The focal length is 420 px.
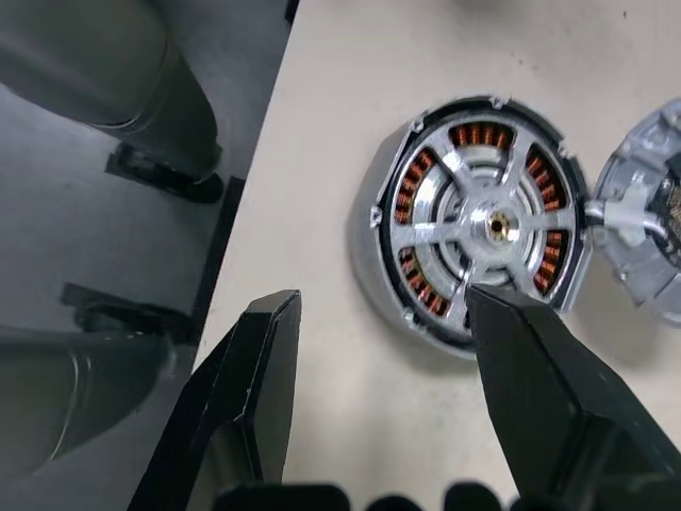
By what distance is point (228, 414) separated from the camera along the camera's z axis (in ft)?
0.199

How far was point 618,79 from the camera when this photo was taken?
204mm

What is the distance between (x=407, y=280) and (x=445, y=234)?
0.022 metres

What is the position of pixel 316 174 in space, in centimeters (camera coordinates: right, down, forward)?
(-0.8, -3.4, 15.8)

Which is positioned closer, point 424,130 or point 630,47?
point 424,130

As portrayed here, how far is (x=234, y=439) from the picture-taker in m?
0.061

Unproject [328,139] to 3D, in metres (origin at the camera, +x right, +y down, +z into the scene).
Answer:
(-0.004, -0.047, 0.159)

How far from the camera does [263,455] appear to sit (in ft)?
0.216

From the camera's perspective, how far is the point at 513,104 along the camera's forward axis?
0.494 feet

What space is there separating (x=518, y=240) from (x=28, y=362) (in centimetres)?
26.7

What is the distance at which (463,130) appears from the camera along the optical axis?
150 mm

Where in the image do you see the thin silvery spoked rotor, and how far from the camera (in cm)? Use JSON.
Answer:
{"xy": [495, 223], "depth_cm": 15.5}

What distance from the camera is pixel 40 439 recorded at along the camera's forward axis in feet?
0.790

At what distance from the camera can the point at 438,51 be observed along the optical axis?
17.4cm

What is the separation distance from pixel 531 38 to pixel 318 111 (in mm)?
110

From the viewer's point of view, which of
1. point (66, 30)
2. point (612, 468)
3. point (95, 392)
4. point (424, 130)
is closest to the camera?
point (612, 468)

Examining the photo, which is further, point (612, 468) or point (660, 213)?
point (660, 213)

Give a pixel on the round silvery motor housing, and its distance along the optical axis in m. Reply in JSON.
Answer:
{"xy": [475, 229], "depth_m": 0.150}

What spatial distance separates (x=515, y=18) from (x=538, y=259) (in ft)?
0.368
